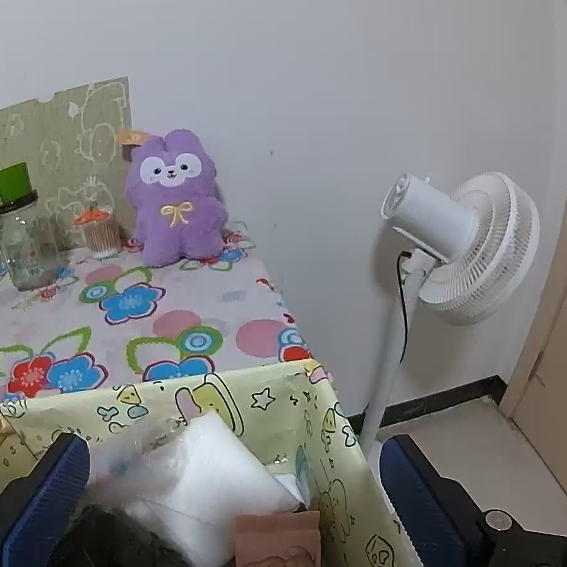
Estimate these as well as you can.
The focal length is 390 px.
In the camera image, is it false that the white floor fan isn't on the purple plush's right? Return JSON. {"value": "yes"}
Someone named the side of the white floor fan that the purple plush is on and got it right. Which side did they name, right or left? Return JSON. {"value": "left"}
